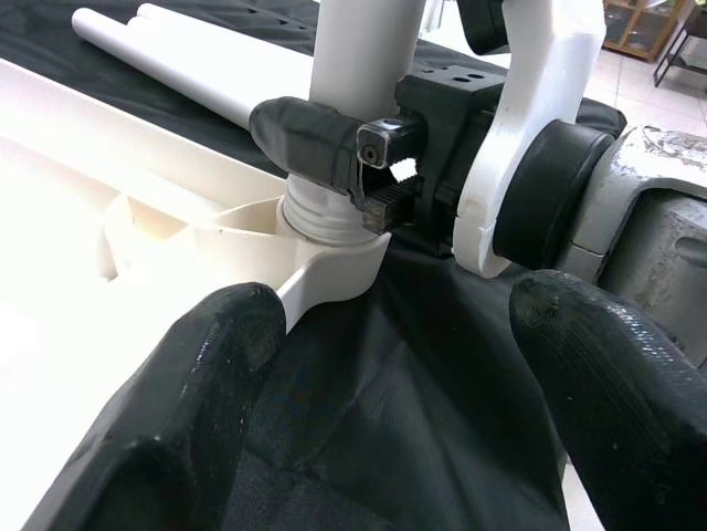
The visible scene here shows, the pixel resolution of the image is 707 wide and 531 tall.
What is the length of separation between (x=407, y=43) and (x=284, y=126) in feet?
0.154

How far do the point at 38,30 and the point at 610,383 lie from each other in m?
0.486

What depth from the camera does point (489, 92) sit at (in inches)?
4.71

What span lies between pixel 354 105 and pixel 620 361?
112 mm

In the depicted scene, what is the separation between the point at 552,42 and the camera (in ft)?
0.331

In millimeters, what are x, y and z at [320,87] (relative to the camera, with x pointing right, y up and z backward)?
(-11, 59, -149)

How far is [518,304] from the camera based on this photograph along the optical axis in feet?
0.305

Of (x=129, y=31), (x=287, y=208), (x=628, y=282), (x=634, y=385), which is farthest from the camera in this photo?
(x=129, y=31)

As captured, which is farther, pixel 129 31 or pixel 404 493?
pixel 129 31

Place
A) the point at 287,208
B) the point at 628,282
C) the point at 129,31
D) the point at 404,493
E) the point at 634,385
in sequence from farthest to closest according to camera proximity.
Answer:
the point at 129,31, the point at 287,208, the point at 404,493, the point at 628,282, the point at 634,385

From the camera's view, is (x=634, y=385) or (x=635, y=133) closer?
(x=634, y=385)

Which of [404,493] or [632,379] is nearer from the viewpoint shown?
[632,379]

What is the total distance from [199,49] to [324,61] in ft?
0.809

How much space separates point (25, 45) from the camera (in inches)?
13.84

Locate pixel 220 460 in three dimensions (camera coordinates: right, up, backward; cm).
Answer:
(-2.0, -2.9, -6.5)

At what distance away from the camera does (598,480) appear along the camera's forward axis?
0.069 m

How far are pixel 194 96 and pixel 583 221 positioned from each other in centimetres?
30.8

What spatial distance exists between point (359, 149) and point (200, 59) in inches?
10.48

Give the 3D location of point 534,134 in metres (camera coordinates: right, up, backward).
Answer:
(0.046, 0.033, -0.113)

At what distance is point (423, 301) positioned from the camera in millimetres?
200

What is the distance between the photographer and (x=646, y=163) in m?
0.101

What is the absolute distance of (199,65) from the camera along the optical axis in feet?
1.067

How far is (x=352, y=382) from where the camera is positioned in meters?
0.161
